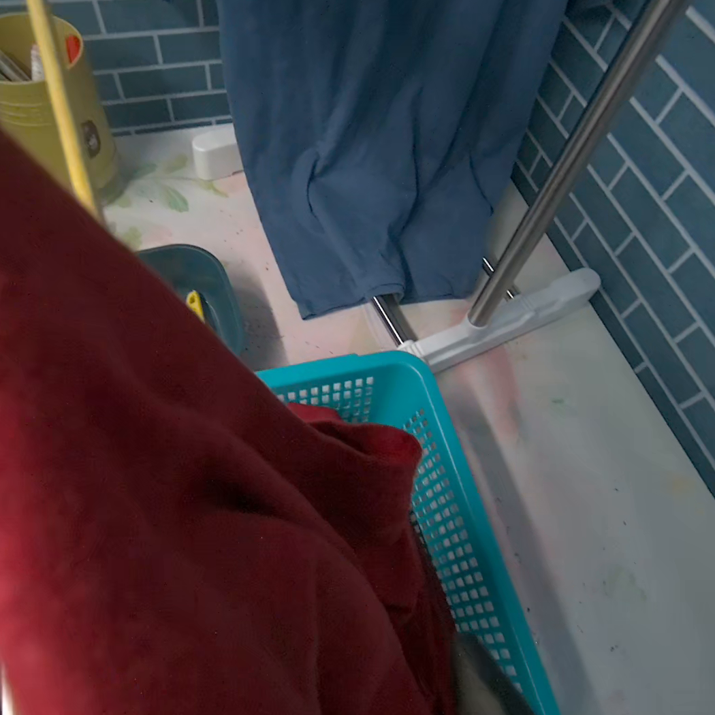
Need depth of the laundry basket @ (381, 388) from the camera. About 438 mm
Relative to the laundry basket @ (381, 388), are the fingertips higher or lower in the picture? Lower
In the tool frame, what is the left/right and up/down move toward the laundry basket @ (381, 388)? Right: 45 mm; down: 104 mm
